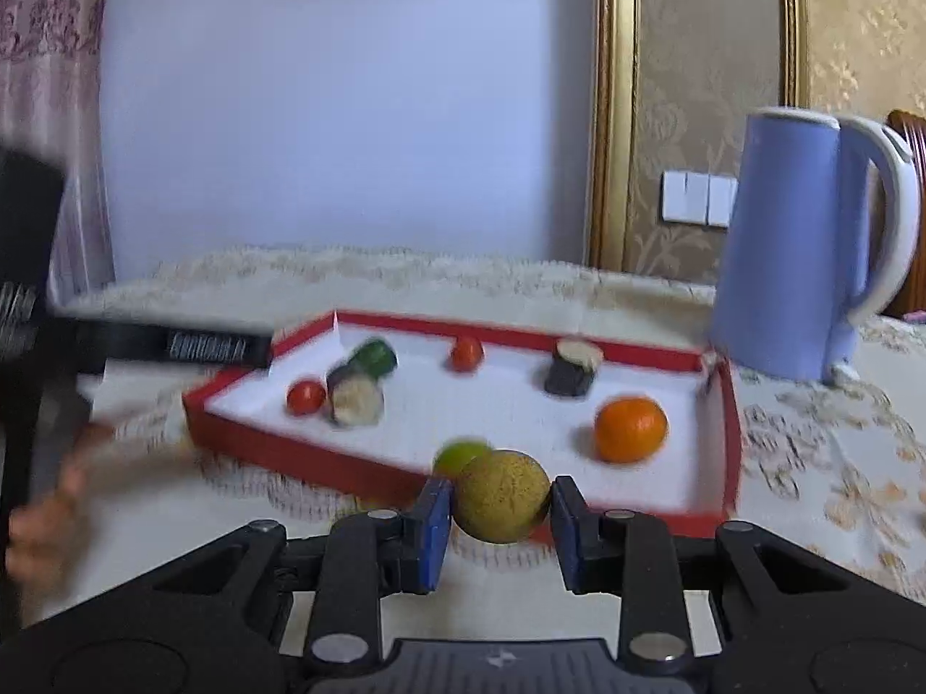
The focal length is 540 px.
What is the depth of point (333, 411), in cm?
35.7
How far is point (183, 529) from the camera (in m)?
0.238
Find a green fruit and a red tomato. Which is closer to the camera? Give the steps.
Green fruit: pixel (503, 489), depth ≈ 13.4 cm
Red tomato: pixel (307, 395), depth ≈ 34.3 cm
Depths: 13.4 < 34.3
Closer: green fruit
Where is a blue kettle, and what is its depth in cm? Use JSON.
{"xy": [796, 290], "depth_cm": 40.9}
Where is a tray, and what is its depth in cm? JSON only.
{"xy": [688, 483], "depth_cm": 29.2}
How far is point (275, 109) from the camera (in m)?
1.028
